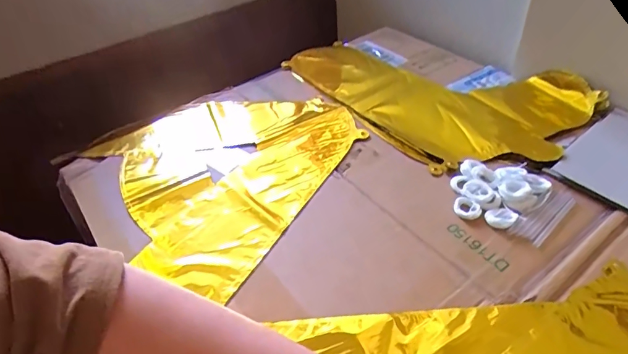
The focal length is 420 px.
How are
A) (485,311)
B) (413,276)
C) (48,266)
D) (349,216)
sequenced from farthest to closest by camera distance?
1. (349,216)
2. (413,276)
3. (485,311)
4. (48,266)

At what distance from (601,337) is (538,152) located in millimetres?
228

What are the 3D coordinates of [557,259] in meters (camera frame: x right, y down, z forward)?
(0.221, 0.075, 0.385)

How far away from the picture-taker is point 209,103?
628 mm

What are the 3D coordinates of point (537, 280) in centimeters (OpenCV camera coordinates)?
(19.5, 9.0, 36.9)

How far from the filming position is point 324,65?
28.49 inches

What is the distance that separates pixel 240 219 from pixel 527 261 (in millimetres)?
280

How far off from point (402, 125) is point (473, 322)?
0.883 ft

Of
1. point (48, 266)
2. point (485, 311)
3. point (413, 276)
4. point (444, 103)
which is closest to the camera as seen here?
point (48, 266)

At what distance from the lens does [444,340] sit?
0.334 m

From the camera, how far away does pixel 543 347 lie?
32.3 centimetres

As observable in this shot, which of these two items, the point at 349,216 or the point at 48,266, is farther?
the point at 349,216

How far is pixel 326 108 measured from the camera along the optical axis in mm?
589

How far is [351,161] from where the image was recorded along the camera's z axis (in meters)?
0.495

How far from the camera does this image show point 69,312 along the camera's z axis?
0.813 feet

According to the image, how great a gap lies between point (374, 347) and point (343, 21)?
39.44 inches

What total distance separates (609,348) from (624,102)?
1.880 ft

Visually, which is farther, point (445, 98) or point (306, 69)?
point (306, 69)

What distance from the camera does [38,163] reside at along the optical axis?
60.5cm

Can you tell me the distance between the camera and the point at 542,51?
65.1 centimetres

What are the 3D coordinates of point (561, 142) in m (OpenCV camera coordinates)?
(0.295, -0.042, 0.504)

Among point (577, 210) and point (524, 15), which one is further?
point (524, 15)

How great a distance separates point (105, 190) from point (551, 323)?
49.0 centimetres
